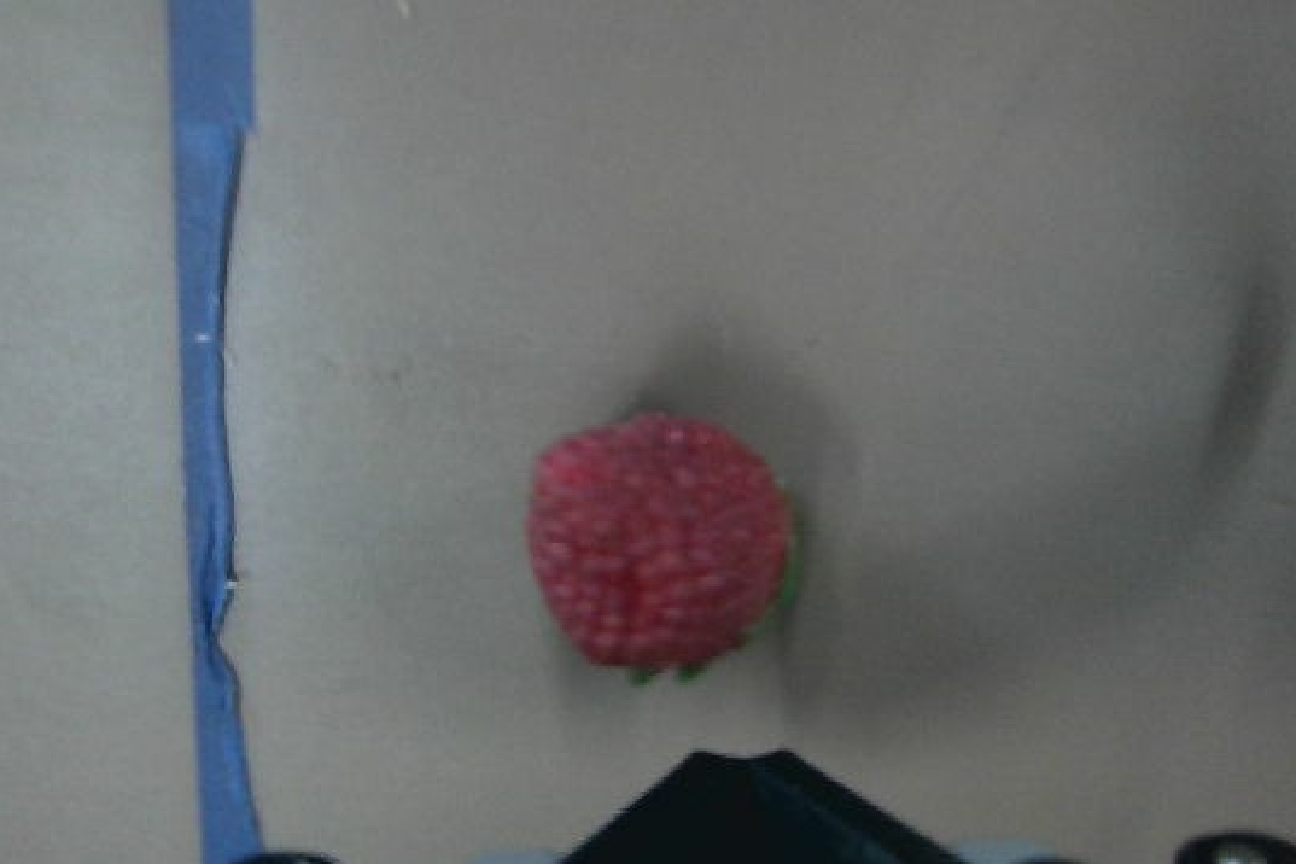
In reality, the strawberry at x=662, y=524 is 0.034 meters wide.
